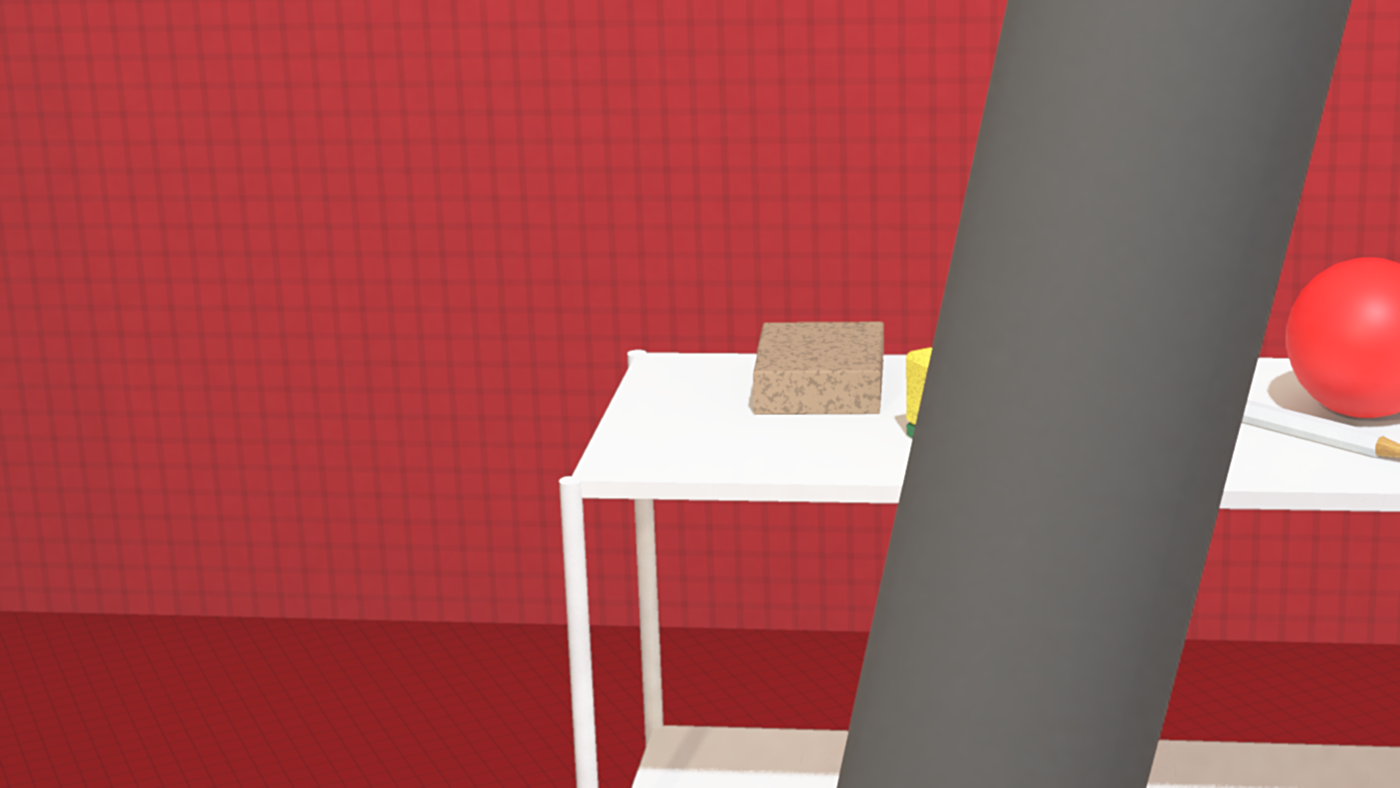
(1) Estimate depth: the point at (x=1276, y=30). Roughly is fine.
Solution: It's 1 foot away.
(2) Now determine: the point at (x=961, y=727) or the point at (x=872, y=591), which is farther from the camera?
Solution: the point at (x=872, y=591)
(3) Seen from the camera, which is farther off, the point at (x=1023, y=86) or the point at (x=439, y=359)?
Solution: That's the point at (x=439, y=359).
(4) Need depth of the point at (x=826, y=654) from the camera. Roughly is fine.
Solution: Around 10 feet.
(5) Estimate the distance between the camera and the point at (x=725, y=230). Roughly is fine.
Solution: Estimated at 10 feet.
